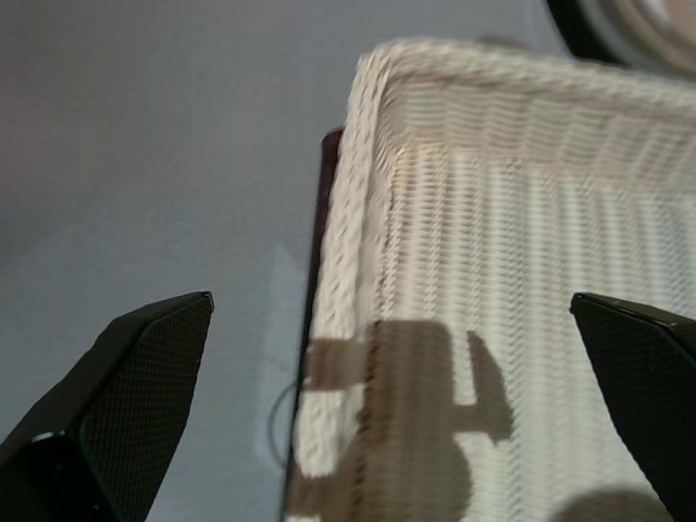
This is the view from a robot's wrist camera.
the point at (471, 61) depth estimate (millimeters): 219
sensor-to-point at (649, 312) distance (millimeters): 86
viewer distance to the point at (638, 88) (millimeters): 215
the point at (400, 179) range from camera (millimeters): 265
the point at (500, 67) camera depth (millimeters): 218
depth reading for the point at (545, 492) (millimeters): 219
the point at (512, 107) distance from viewpoint (millimeters): 236
the point at (638, 88)–the point at (512, 107) distance (millimeters): 61
